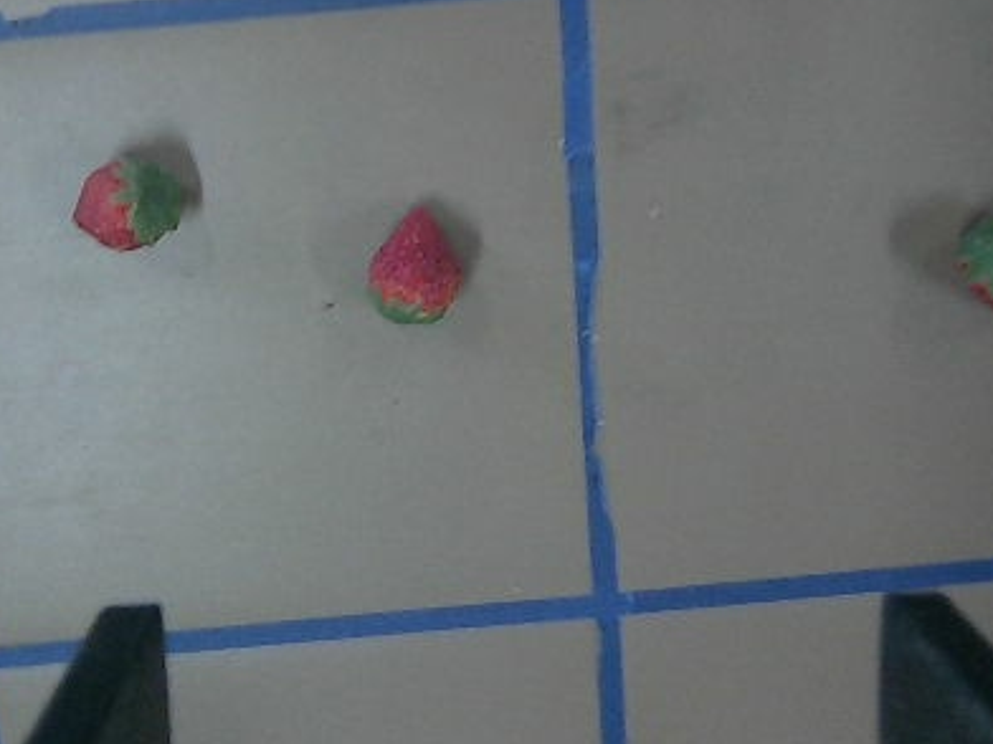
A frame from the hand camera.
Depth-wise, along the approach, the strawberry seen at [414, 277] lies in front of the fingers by 233 millimetres.
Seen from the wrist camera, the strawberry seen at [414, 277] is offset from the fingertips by 19 millimetres to the left.
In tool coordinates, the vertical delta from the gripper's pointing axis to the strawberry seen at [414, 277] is 10 millimetres up.
